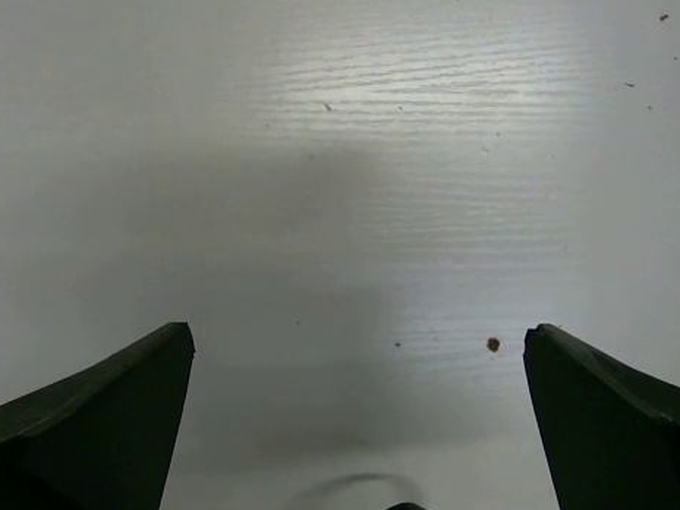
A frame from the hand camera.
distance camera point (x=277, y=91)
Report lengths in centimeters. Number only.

21.9

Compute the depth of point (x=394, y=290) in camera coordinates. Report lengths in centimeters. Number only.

23.4

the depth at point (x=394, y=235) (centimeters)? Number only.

23.0

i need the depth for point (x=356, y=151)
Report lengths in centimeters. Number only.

22.4

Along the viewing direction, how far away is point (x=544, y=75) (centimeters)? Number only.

21.9

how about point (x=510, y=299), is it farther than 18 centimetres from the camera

Yes.

